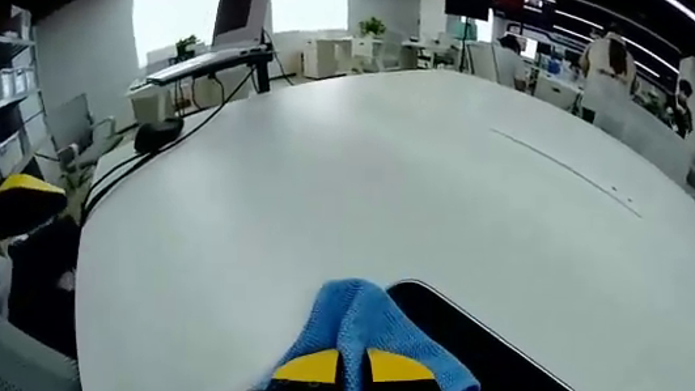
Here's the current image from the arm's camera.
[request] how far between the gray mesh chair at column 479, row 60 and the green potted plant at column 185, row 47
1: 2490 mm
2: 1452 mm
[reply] 1
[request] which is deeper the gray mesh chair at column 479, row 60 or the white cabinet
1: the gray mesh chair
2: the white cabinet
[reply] 2
